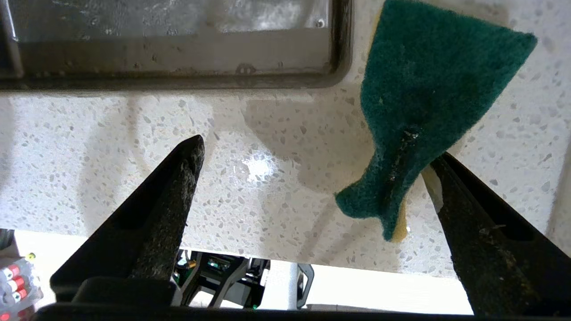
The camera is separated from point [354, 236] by 0.171 meters.
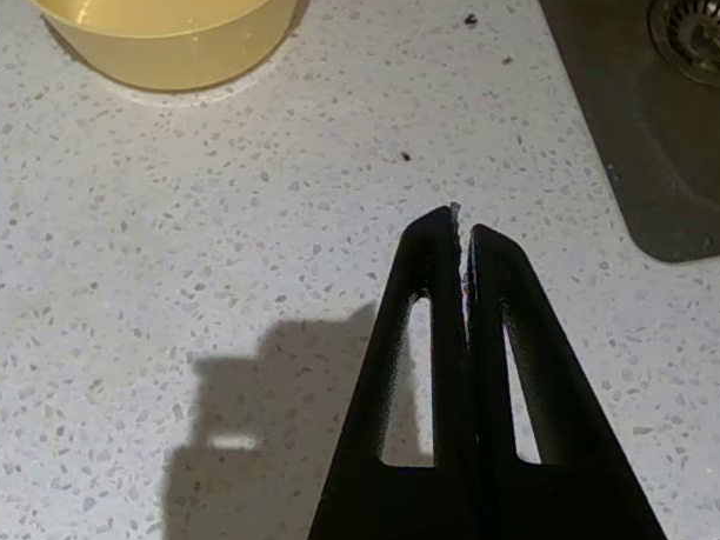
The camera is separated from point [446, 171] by 0.304 meters.
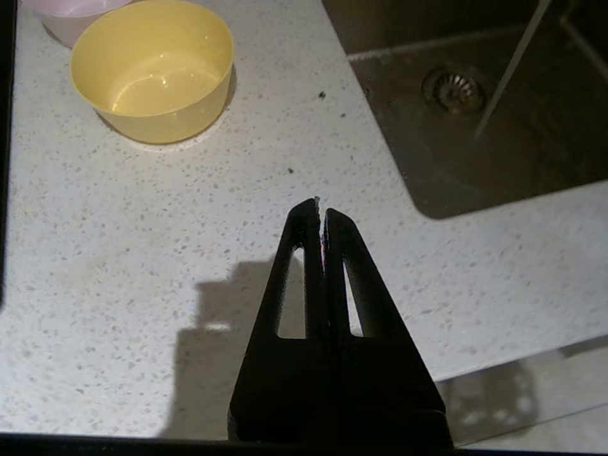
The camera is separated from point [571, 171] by 0.601 meters.
